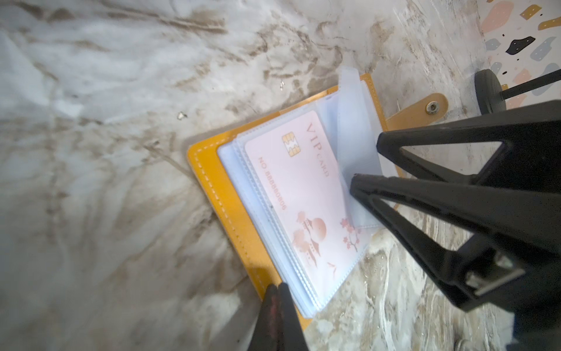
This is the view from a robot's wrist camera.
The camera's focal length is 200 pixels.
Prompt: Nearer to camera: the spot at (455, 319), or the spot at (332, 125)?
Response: the spot at (332, 125)

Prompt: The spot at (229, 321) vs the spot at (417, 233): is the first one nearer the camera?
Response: yes

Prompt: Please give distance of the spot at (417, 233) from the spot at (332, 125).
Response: about 0.076 m

